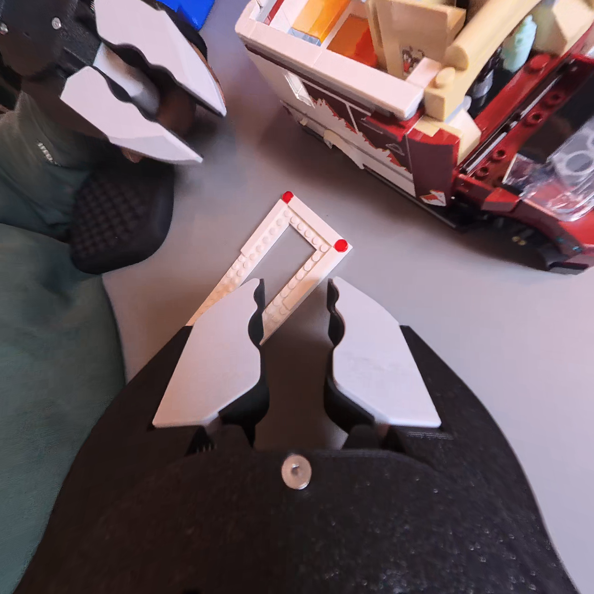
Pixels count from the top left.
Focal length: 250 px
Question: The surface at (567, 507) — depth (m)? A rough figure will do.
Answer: Roughly 0.10 m.

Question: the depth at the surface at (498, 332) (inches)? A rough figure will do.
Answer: Depth: 5 in.

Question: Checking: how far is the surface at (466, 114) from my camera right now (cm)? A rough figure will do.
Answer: 8 cm from the camera.

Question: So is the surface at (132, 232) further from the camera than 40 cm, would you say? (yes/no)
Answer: no

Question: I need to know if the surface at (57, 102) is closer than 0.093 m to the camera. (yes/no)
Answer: no

